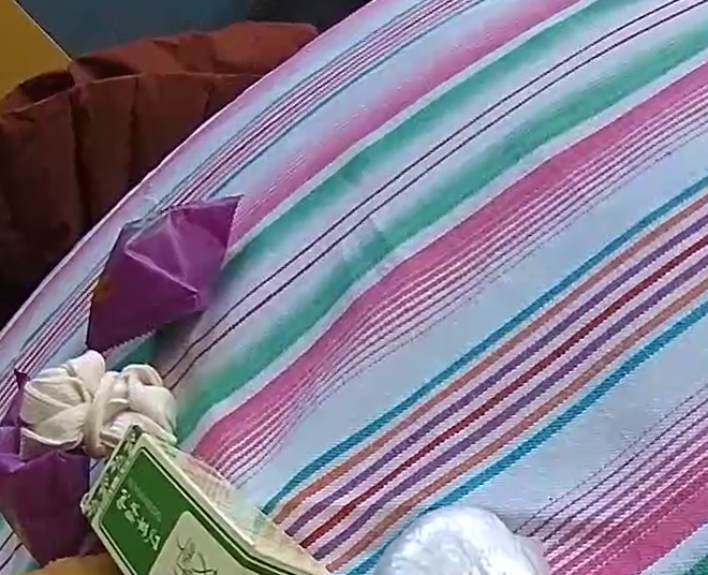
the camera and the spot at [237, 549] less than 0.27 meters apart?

yes

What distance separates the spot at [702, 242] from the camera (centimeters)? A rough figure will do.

~15 centimeters

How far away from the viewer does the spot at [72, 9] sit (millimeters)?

~702 millimeters

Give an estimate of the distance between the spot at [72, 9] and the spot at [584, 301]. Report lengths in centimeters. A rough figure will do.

~77 centimeters

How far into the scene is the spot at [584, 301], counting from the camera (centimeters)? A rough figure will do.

~16 centimeters

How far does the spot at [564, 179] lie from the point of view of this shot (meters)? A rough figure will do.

~0.19 meters

